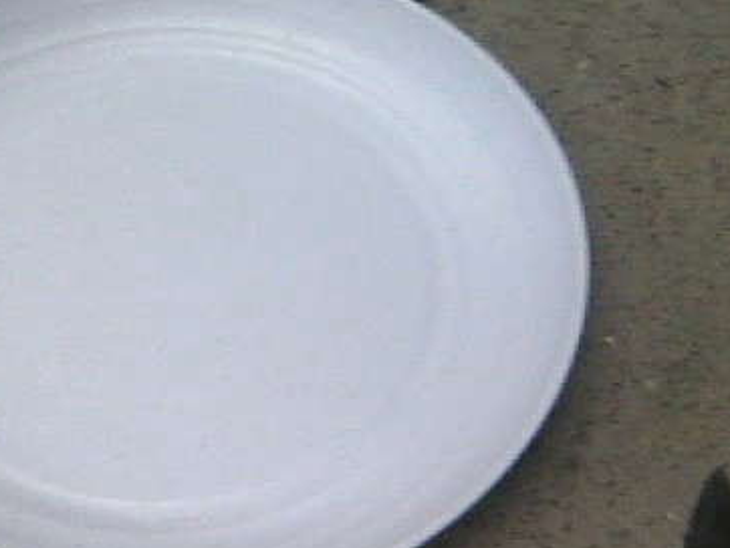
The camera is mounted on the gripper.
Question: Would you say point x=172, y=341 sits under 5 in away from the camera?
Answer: no

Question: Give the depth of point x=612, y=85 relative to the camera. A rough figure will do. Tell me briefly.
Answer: 14 in from the camera.

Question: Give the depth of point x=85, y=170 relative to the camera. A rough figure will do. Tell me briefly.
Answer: Roughly 12 in from the viewpoint.

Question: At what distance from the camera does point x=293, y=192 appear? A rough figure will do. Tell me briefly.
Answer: 12 in, roughly.

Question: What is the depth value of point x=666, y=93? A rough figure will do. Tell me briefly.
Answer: I'd estimate 14 in.

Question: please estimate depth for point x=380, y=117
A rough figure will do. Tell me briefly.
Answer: Looks like 12 in.

